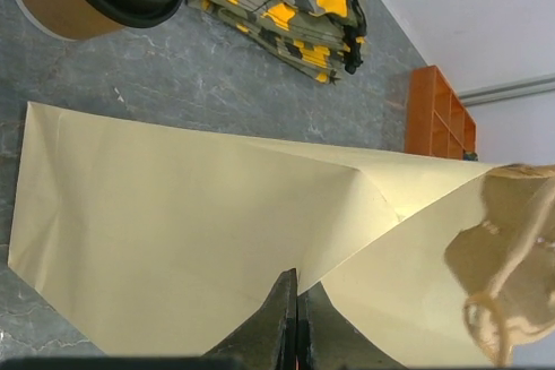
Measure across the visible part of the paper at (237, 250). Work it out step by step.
Real span ≈ 27.3 cm
Endpoints: (14, 220), (456, 280)
Span in the image = √((456 - 14)² + (280 - 220)²) = 446 px
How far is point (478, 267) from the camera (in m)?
0.24
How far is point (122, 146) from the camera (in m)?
0.21
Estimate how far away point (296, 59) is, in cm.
52.7
